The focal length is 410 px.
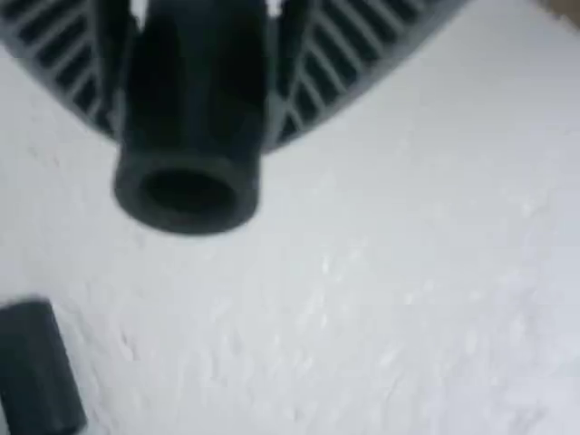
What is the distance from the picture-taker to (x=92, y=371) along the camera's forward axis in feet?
0.901

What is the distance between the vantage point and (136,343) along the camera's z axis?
0.883 ft

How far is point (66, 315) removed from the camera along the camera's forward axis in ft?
0.864

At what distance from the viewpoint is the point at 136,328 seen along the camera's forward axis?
0.873ft

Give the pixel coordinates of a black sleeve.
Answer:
[185, 195]
